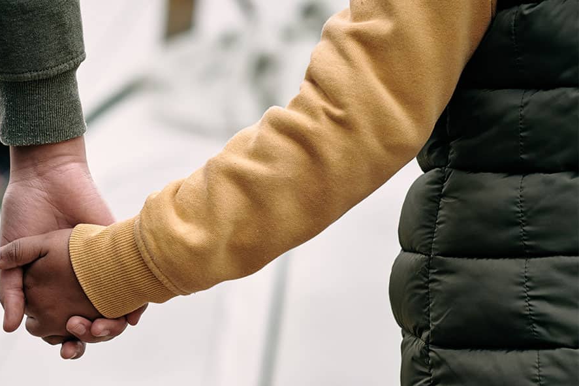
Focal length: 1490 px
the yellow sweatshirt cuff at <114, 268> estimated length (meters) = 0.09
